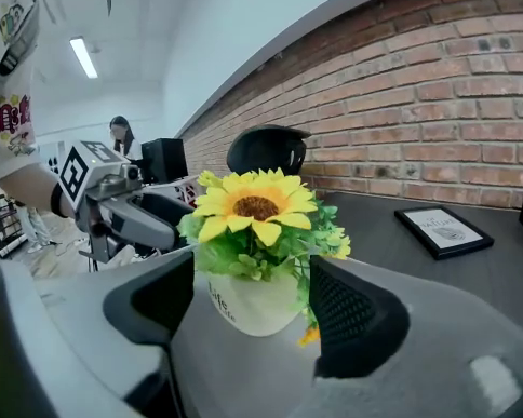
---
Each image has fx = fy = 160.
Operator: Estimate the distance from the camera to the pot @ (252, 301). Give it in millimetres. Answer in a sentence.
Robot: In this image, the depth of the pot @ (252, 301) is roughly 141 millimetres.
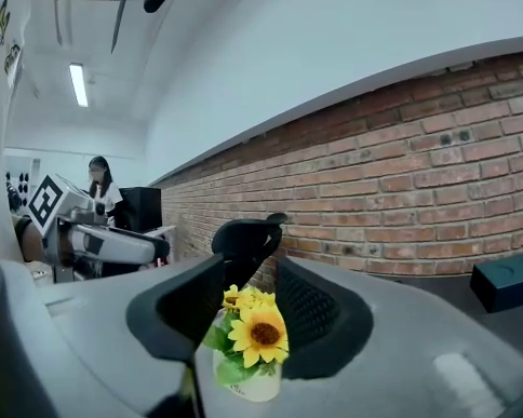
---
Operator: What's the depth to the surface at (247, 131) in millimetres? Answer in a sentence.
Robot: The camera depth at the surface at (247, 131) is 753 millimetres.
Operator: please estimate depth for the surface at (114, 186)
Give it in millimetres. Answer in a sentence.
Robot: The distance between the lens and the surface at (114, 186) is 1262 millimetres.
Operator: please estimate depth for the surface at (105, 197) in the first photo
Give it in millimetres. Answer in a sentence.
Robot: The camera's distance to the surface at (105, 197) in the first photo comes out to 144 millimetres.
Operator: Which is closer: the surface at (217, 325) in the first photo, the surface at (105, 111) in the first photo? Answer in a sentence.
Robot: The nearer to the camera, of the surface at (217, 325) in the first photo and the surface at (105, 111) in the first photo, is the surface at (217, 325) in the first photo.
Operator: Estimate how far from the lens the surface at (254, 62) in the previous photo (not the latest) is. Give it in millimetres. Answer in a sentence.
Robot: The range from the camera to the surface at (254, 62) in the previous photo (not the latest) is 602 millimetres.
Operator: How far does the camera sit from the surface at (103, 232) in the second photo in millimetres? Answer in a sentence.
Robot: From the lens, the surface at (103, 232) in the second photo is about 126 millimetres away.
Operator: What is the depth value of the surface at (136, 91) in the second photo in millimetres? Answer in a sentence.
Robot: From the lens, the surface at (136, 91) in the second photo is about 1904 millimetres away.
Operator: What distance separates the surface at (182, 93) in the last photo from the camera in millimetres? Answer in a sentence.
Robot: The depth of the surface at (182, 93) in the last photo is 1344 millimetres.
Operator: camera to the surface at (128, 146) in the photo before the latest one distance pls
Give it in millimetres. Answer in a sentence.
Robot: The surface at (128, 146) in the photo before the latest one is at a depth of 1237 millimetres.
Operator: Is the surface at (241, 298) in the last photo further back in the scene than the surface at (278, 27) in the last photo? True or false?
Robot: False.
